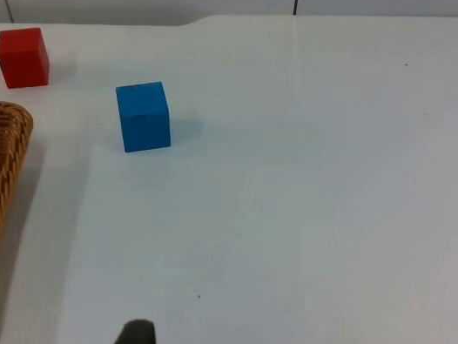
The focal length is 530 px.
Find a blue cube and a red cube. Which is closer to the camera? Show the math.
Blue cube: pixel (143, 116), depth ≈ 52.5 cm
Red cube: pixel (21, 57), depth ≈ 61.3 cm
Comparison: 52.5 < 61.3
Answer: blue cube
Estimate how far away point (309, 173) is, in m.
0.538
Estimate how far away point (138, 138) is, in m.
0.549
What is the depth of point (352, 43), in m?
0.686
